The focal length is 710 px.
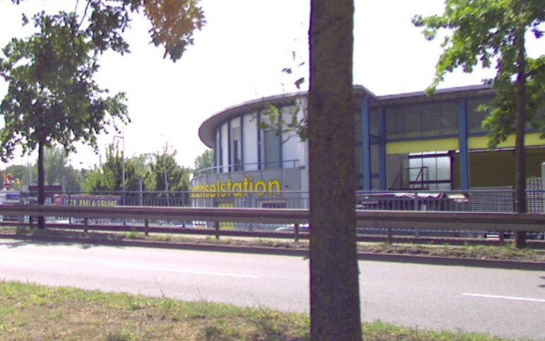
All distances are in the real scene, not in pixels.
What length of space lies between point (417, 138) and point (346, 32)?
2576cm

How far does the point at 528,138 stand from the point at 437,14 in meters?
16.4

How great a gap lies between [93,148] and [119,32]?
1548 cm

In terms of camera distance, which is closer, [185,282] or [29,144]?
[185,282]

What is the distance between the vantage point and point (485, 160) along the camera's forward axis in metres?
38.7

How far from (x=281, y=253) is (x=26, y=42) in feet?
29.8

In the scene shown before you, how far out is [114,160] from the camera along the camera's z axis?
4482 centimetres

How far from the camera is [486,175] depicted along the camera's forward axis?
3868 cm

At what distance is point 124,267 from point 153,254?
212 cm

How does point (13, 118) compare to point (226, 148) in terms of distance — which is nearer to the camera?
point (13, 118)

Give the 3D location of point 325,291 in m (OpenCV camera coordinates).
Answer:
(0.67, 1.58, 9.82)

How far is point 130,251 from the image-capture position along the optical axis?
15639mm

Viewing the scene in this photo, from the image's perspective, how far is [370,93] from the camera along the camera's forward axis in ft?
94.8

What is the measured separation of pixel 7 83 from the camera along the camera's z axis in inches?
783

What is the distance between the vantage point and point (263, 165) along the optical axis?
31.4 metres

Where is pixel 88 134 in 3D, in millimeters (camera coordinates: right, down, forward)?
(-5616, -1092, 21048)

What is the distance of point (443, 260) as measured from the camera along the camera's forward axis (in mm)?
13395

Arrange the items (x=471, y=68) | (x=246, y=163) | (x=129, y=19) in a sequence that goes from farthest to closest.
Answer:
(x=246, y=163)
(x=471, y=68)
(x=129, y=19)

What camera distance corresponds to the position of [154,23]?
642 cm

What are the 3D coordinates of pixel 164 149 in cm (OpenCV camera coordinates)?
(-800, -152, 5156)

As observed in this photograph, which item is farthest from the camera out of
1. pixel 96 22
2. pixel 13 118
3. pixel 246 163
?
pixel 246 163

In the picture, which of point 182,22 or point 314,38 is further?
point 182,22

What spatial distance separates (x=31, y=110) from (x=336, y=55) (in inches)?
653
